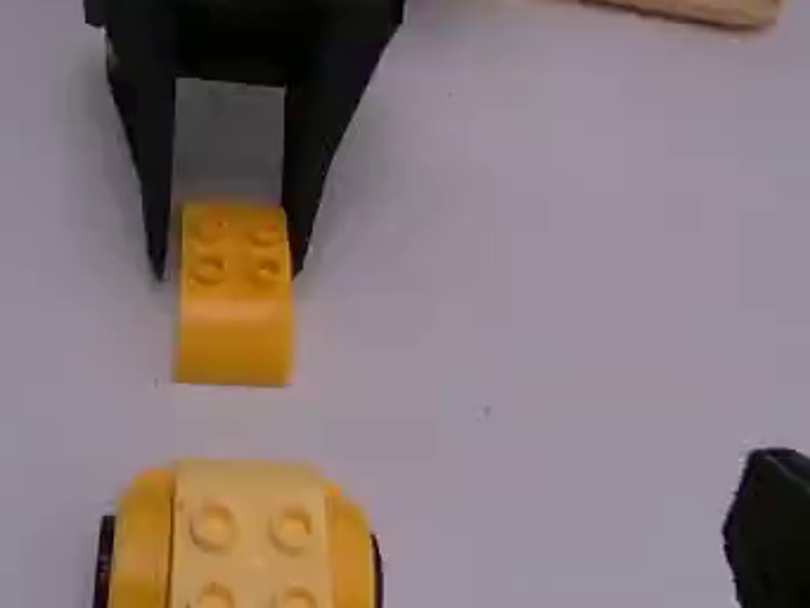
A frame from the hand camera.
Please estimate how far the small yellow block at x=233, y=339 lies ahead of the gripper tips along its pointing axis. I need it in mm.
approx. 137 mm

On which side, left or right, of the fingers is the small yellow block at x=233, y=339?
left

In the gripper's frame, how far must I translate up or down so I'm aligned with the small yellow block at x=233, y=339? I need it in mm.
80 mm down

